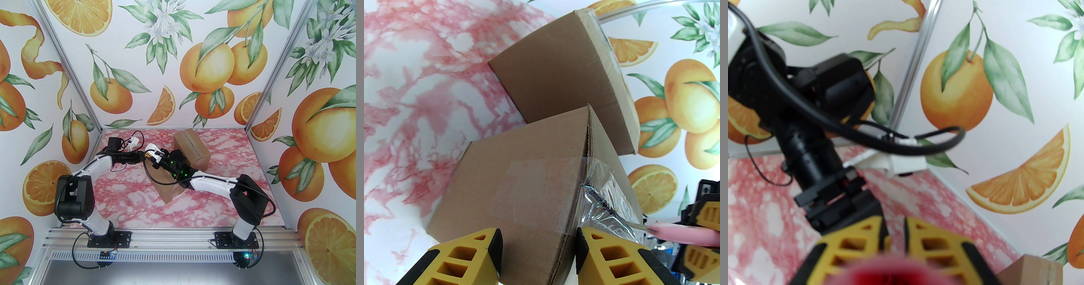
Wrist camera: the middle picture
Is 200 millimetres more than the distance from the fingertips to the pink-handled cutter @ column 678, row 235? (Y/N) Y
